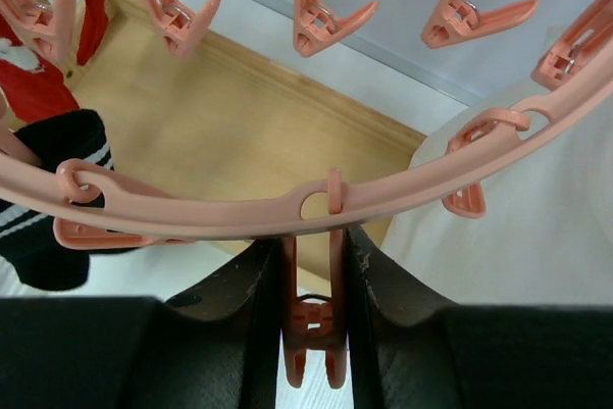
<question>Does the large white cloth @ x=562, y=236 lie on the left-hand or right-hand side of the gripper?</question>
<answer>right</answer>
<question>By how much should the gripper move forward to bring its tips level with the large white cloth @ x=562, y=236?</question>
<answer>0.027 m</answer>
